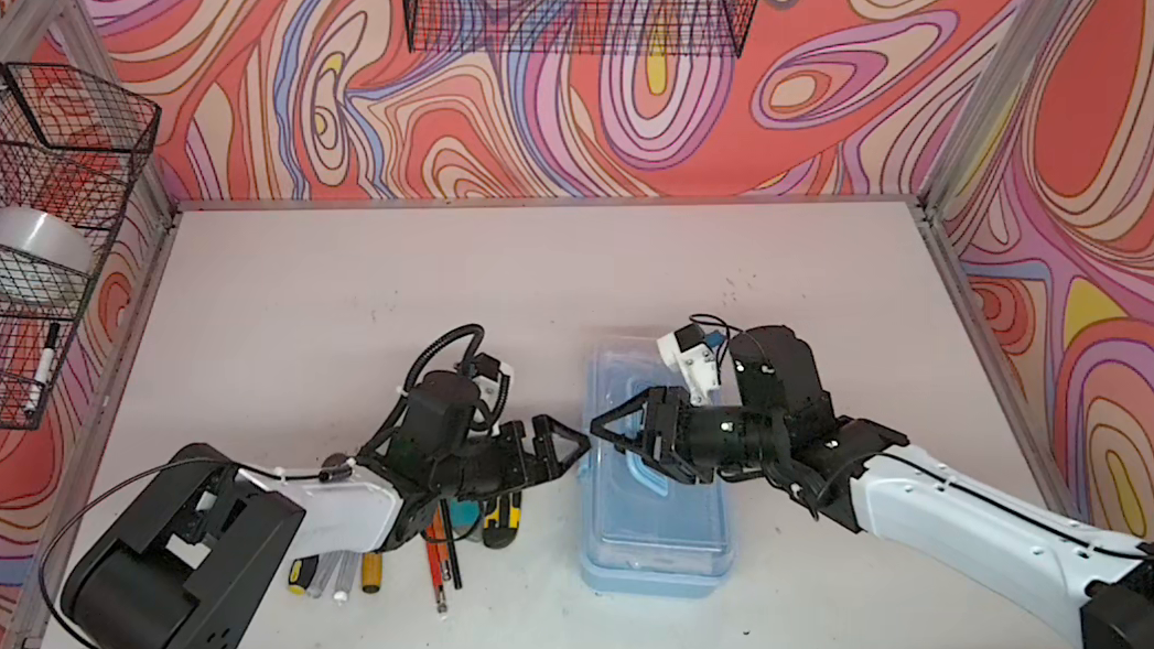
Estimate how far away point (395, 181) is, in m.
1.25
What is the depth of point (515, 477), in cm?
80.2
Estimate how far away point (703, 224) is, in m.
1.22
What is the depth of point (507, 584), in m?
0.87
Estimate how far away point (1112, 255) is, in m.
0.91
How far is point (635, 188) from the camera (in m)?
1.27
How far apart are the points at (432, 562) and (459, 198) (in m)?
0.59
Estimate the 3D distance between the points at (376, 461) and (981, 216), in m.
0.95
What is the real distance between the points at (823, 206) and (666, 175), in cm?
25.8
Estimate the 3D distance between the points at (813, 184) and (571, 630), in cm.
79.5
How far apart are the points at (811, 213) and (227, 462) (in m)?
1.02
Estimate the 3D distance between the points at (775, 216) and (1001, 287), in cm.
32.3
